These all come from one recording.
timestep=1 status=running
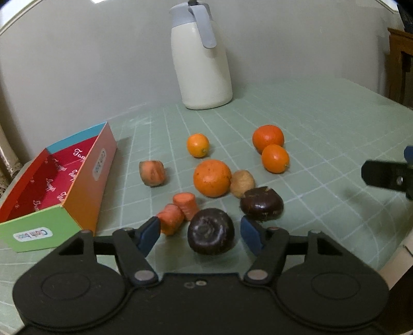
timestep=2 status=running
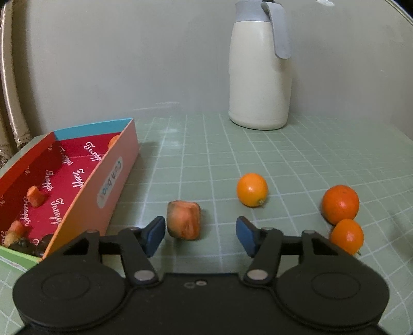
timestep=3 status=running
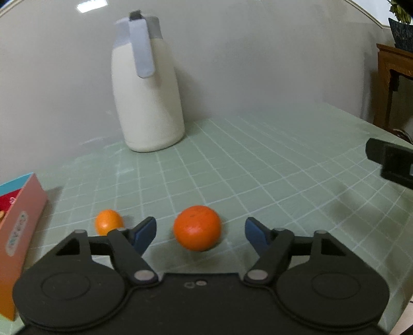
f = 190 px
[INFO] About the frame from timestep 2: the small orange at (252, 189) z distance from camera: 0.174 meters
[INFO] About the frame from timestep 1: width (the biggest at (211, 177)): 0.037 meters
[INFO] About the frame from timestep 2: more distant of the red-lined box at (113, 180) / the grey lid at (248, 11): the grey lid
